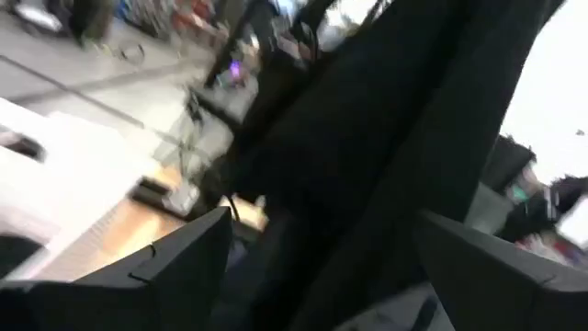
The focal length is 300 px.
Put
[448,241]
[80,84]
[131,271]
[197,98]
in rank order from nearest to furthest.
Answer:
[131,271] < [448,241] < [197,98] < [80,84]

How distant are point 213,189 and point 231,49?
2.023 feet

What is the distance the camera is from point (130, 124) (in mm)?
2452

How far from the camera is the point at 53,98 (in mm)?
2234

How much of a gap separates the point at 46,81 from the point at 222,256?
10.290 feet

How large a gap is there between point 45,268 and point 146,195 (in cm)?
42.7

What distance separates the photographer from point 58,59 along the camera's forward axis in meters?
2.80

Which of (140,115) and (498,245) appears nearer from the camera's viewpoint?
(498,245)

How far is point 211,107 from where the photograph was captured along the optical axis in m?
0.98

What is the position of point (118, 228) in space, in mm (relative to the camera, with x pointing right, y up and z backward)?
(-317, -108, -526)

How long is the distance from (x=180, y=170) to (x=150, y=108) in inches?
96.96

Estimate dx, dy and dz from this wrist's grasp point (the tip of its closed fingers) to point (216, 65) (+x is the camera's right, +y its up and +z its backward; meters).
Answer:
(-0.293, 0.380, -0.938)

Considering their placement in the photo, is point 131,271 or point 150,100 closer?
point 131,271

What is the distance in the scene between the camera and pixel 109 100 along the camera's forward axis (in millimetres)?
2609

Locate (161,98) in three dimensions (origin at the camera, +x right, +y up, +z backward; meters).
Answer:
(-1.463, 0.748, -3.201)

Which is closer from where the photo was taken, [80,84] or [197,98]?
[197,98]

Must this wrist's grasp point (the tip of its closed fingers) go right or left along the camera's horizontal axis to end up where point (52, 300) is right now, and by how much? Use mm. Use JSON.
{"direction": "left", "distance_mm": 41}

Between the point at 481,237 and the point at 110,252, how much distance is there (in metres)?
0.55

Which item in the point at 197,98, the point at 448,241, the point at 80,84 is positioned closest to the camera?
the point at 448,241

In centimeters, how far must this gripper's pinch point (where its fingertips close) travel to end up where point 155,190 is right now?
62.6

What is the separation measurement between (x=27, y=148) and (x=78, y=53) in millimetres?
3492

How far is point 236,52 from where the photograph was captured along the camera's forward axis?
102.5 centimetres

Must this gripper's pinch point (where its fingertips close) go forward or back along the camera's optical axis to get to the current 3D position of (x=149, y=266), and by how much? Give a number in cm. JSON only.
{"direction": "back", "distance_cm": 4.5}

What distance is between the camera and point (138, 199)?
612mm

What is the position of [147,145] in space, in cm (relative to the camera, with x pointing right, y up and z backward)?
(-116.7, 17.4, -231.7)

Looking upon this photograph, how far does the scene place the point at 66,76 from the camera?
2609mm

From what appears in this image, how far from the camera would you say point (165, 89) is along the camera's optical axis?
346.7 centimetres
